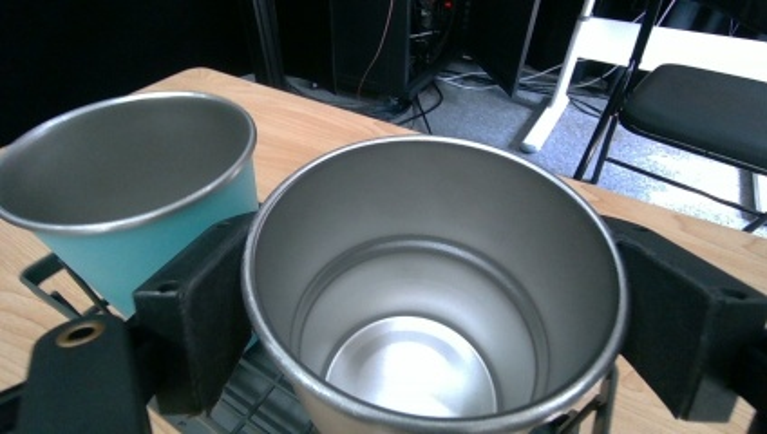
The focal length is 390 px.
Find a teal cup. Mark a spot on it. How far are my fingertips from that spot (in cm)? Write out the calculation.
Where the fingertips would meet: pixel (414, 239), depth: about 11.2 cm
Teal cup: pixel (129, 172), depth: about 17.4 cm
Forward = object depth - fingertip depth = 17.4 - 11.2 = 6.2 cm
Right of the fingertips: about -12.2 cm
Down from the fingertips: about -2.6 cm
Straight-line distance = sqrt(forward^2 + right^2 + down^2) = sqrt(6.2^2 + (-12.2)^2 + (-2.6)^2) = 13.9 cm
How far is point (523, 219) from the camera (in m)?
0.101
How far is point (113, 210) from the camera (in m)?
0.172
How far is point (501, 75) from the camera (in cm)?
166.5
